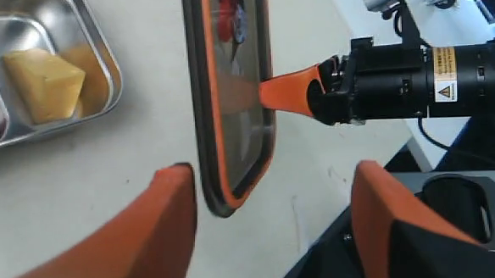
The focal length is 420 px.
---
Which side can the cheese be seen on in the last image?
left
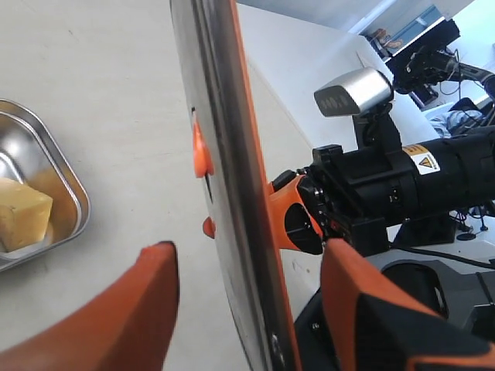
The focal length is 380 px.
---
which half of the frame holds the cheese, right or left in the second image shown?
left
